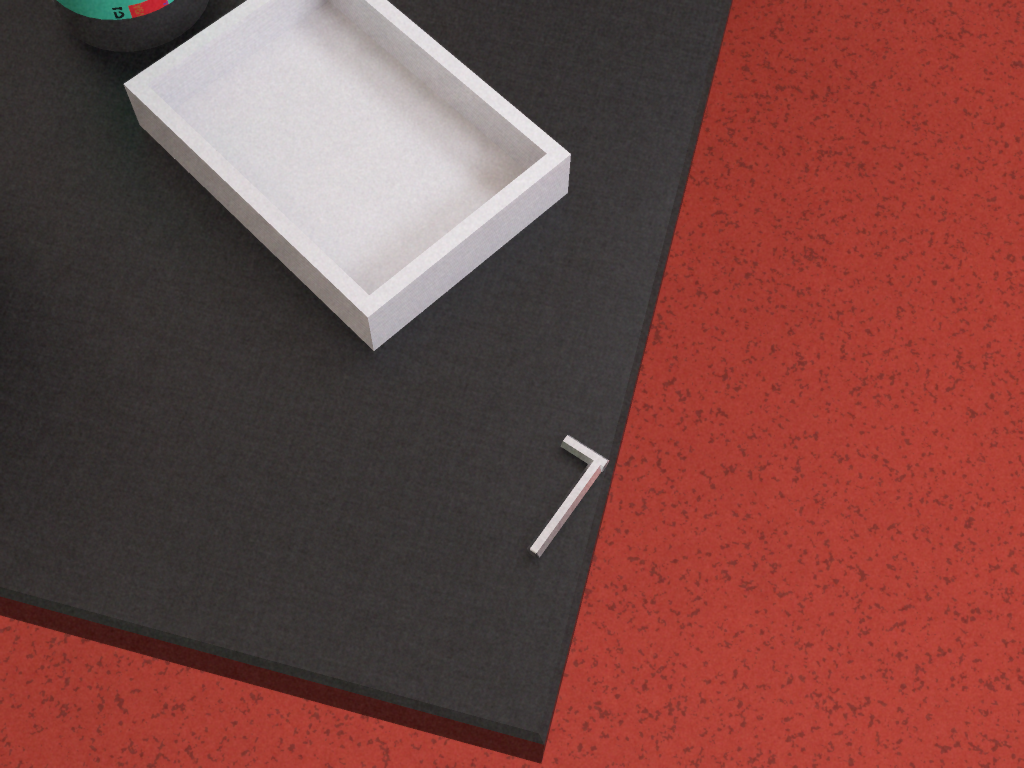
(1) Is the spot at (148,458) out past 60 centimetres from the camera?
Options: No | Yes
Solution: No
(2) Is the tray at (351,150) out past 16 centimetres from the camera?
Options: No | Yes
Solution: Yes
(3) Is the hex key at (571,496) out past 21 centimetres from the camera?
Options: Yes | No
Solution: Yes
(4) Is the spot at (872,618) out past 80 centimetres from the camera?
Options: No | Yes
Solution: Yes
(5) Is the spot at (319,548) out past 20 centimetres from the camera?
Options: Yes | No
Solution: Yes
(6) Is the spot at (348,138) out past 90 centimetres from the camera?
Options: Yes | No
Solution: No
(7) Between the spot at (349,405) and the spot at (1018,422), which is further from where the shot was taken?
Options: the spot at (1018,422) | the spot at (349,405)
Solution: the spot at (1018,422)
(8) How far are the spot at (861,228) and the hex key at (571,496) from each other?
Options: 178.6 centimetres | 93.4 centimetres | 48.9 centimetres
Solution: 93.4 centimetres
